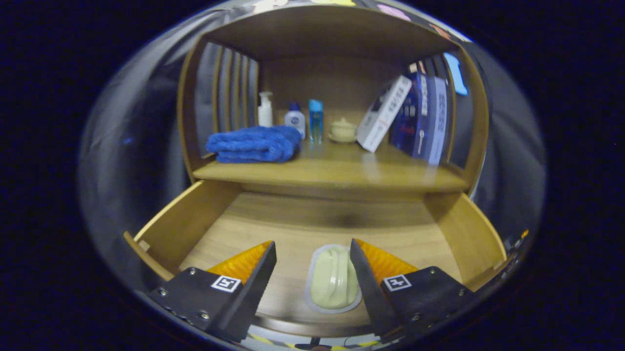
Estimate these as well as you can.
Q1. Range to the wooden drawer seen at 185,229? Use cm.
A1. 18.6 cm

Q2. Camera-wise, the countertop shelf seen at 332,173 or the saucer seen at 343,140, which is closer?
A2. the countertop shelf

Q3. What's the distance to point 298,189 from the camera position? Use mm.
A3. 357 mm

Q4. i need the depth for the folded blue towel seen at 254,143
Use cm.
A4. 25.5 cm

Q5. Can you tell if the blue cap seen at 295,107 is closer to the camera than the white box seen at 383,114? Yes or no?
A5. no

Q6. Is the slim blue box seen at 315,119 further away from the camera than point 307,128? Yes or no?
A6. no

